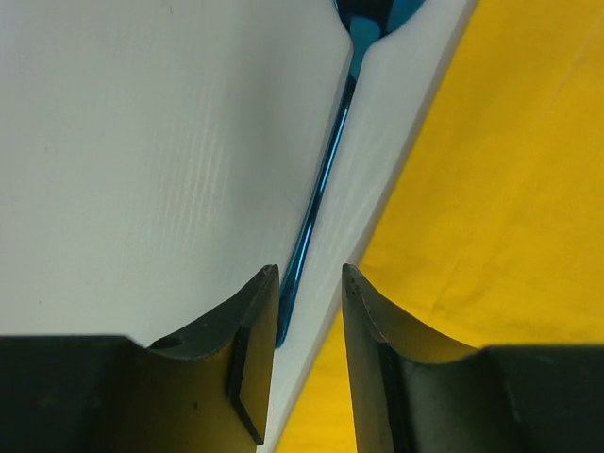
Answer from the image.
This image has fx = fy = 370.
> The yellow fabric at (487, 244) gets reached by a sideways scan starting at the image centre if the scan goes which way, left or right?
right
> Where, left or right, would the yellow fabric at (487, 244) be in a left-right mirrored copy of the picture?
left
